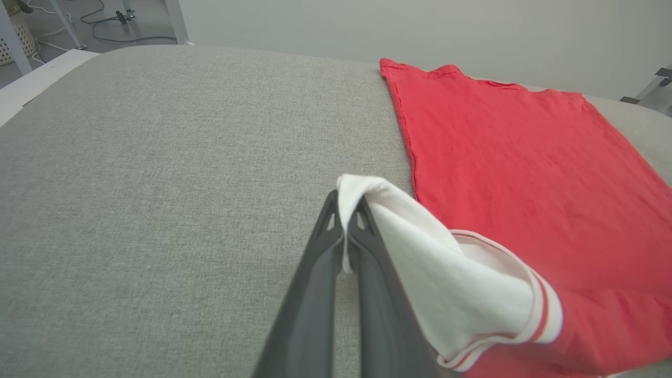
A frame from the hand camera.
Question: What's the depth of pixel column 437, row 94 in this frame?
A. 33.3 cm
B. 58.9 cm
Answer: A

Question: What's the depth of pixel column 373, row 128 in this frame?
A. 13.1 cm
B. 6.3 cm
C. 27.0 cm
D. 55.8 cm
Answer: C

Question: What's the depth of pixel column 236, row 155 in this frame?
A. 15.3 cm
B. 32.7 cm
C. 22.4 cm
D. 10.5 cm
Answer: C

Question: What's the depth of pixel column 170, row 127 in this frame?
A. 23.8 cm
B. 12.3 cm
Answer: A

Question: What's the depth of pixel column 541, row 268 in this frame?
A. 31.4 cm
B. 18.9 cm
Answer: B

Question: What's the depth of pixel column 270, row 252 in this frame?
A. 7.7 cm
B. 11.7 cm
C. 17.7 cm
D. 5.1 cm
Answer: C

